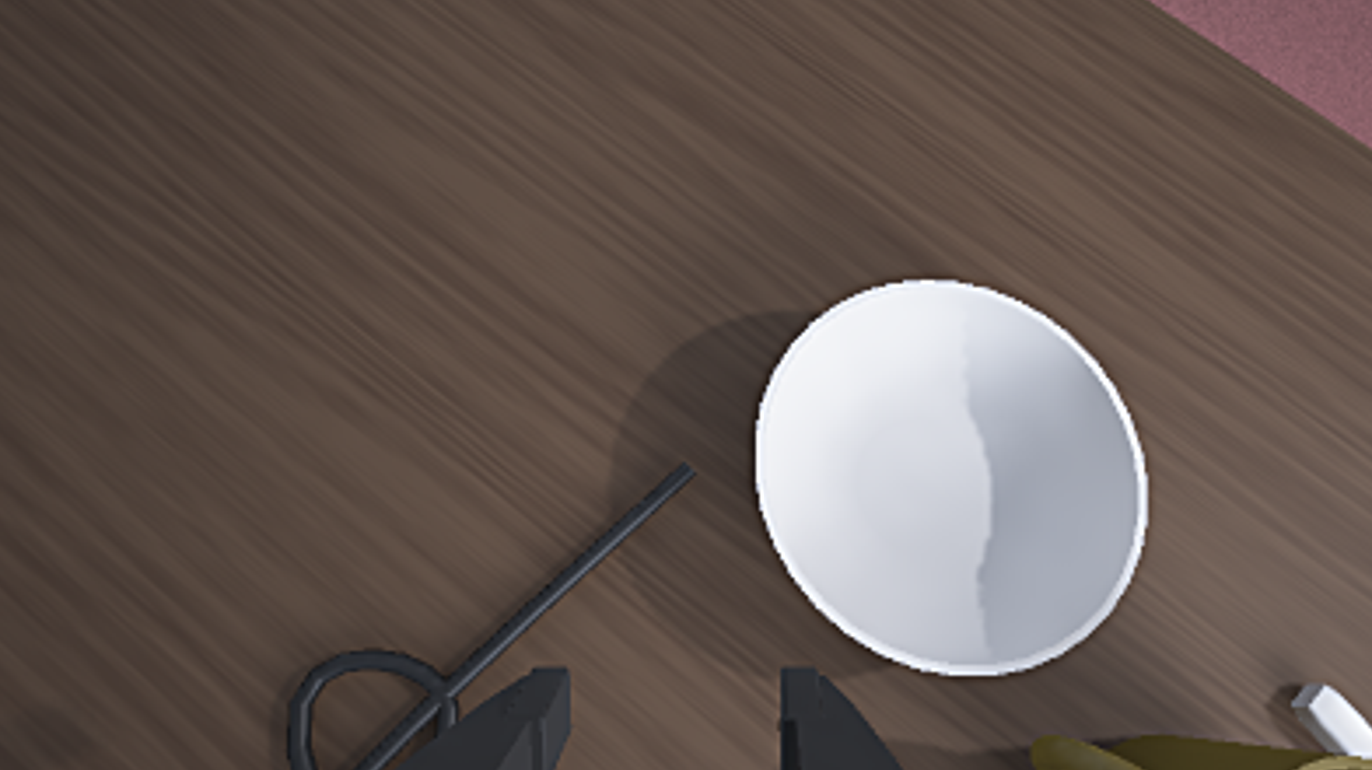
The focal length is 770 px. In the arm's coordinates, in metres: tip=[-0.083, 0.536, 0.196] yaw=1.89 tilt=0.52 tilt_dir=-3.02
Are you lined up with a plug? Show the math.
Plug: pixel (1338, 722)
Going straight down, the gripper lands at: (672, 688)
Error right in the image ≈ 0.238 m
Error up in the image ≈ -0.012 m
Image right, in the arm's axes = (cos(yaw), sin(yaw)) = (cos(1.89), sin(1.89)) = (-0.314, 0.949)
Image up, in the arm's axes = (-sin(yaw), cos(yaw)) = (-0.949, -0.314)
Move = error right × image right + error up × image up = 0.238 × (-0.314, 0.949) + (-0.012) × (-0.949, -0.314) = (-0.063, 0.230) m
New position = tip + move = (-0.083, 0.536) + (-0.063, 0.230) = (-0.146, 0.766) m
Distance to move = √((-0.063)² + 0.230²) = 0.238 m
Lined up (within 0.02 m)? 0.238 ≥ 0.02, so no
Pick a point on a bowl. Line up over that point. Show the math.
Bowl: pixel (950, 477)
Going straight down, the gripper lands at: (672, 688)
Error right in the image ≈ 0.102 m
Error up in the image ≈ 0.075 m
Image right, in the arm's axes = (cos(yaw), sin(yaw)) = (cos(1.89), sin(1.89)) = (-0.314, 0.949)
Image up, in the arm's axes = (-sin(yaw), cos(yaw)) = (-0.949, -0.314)
Move = error right × image right + error up × image up = 0.102 × (-0.314, 0.949) + 0.075 × (-0.949, -0.314) = (-0.103, 0.073) m
New position = tip + move = (-0.083, 0.536) + (-0.103, 0.073) = (-0.186, 0.609) m
Distance to move = √((-0.103)² + 0.073²) = 0.126 m
Lined up before the move (within 0.02 m)? 0.126 ≥ 0.02, so no
